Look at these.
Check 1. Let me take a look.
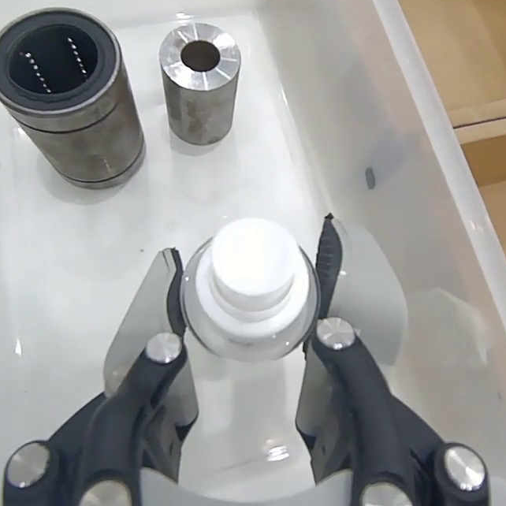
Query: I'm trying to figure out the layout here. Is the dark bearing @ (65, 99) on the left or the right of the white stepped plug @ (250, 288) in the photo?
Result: left
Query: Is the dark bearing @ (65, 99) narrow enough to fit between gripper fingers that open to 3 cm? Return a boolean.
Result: False
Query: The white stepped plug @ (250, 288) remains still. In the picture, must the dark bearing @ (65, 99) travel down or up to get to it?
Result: down
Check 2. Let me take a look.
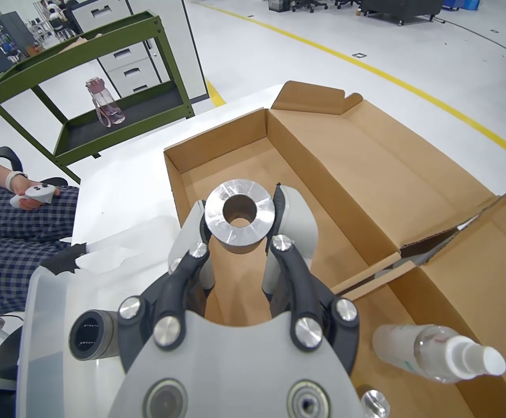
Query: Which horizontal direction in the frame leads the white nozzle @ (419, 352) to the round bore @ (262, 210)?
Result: left
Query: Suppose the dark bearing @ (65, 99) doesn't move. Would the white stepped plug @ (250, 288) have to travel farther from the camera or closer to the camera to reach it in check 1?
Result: farther
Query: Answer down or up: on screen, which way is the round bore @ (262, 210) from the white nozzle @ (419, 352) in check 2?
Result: up
